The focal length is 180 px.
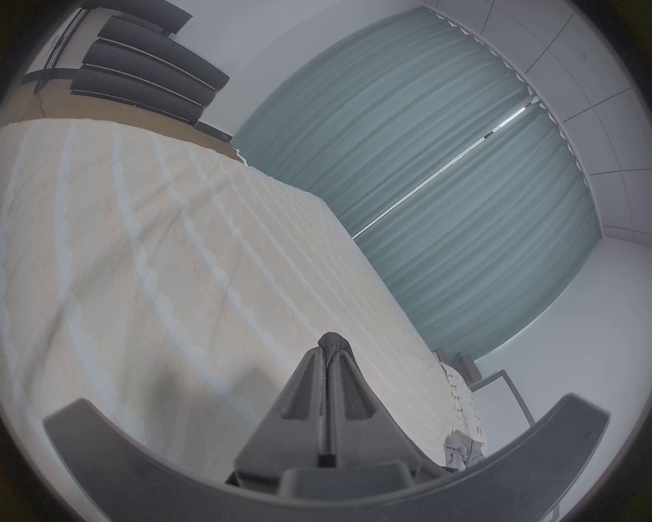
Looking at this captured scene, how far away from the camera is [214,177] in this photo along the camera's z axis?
28.3cm

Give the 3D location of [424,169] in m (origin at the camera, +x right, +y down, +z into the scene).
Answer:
(0.748, -0.686, 1.124)

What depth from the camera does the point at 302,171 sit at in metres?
1.414

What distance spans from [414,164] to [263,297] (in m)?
1.417

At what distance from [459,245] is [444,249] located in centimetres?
13.5

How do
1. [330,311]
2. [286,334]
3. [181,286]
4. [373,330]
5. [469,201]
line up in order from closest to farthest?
[181,286], [286,334], [330,311], [373,330], [469,201]

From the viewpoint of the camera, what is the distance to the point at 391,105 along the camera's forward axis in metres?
1.076

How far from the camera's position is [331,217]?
96.8 cm

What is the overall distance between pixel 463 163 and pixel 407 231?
0.714 meters

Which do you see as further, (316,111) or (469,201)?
(316,111)

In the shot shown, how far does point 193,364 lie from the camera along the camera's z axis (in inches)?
4.30

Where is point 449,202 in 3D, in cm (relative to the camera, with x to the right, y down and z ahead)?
(93.6, -43.9, 111.8)

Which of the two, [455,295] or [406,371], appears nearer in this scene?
[406,371]

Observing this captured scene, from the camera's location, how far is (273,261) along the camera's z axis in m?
0.292

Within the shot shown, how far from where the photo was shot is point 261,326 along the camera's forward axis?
0.634ft

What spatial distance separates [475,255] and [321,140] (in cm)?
156.4

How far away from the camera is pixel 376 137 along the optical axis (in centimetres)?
117.8

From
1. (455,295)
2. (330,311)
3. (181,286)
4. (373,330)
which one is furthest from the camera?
(455,295)

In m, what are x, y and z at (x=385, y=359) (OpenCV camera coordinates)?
(0.154, 0.254, 0.401)

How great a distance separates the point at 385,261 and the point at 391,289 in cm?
23.8

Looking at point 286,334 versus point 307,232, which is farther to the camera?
point 307,232

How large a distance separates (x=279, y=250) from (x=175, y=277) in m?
0.201

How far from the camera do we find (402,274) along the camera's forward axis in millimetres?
1329
